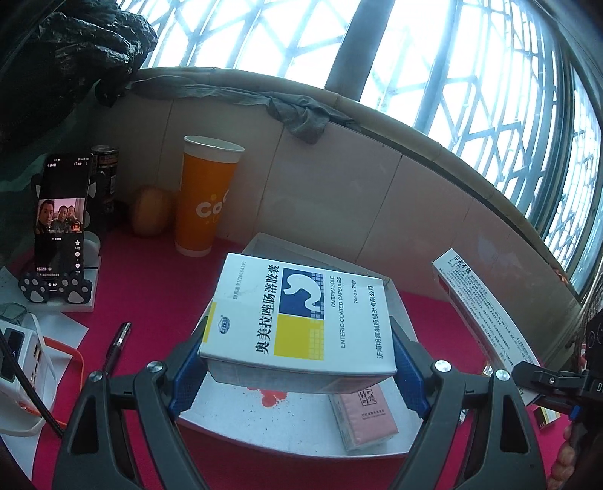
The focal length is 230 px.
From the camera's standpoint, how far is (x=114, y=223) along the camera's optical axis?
300 millimetres

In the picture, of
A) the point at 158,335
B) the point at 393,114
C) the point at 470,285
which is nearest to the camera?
the point at 470,285

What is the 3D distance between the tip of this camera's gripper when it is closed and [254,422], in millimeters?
118

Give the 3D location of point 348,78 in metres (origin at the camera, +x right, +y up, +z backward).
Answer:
(0.104, 0.369, -0.370)

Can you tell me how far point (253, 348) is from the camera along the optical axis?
0.257 feet

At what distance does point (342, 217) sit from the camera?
38.5 centimetres

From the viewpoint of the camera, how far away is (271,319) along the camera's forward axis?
86 millimetres

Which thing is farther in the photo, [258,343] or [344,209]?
[344,209]

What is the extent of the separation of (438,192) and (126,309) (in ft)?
1.677

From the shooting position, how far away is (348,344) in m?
0.086

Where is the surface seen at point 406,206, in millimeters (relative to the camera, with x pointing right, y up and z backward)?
(193, 89, -378)

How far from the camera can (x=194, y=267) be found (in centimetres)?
30.8

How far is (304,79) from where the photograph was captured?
1.452 feet

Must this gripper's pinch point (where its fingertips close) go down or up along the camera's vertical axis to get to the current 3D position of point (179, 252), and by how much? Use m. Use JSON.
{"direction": "up", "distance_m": 0.041}

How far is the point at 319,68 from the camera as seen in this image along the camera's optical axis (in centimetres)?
42.5

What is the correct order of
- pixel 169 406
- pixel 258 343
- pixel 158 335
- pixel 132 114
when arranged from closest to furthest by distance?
pixel 169 406, pixel 258 343, pixel 158 335, pixel 132 114

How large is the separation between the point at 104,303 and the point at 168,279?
9.6cm

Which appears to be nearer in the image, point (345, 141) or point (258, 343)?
point (258, 343)

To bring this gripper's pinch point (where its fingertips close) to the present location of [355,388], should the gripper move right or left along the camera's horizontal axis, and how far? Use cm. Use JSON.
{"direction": "right", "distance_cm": 2.8}

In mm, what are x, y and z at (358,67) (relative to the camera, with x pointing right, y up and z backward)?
(124, 394, -355)

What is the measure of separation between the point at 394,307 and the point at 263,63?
1.992 feet

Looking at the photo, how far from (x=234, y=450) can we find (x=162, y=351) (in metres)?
0.115

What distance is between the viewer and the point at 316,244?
408mm

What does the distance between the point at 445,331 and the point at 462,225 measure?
22.2 cm

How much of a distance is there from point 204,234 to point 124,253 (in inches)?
5.03

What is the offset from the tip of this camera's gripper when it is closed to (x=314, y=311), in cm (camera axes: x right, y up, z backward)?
(0.7, 1.2, 3.8)

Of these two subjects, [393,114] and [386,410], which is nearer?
[386,410]
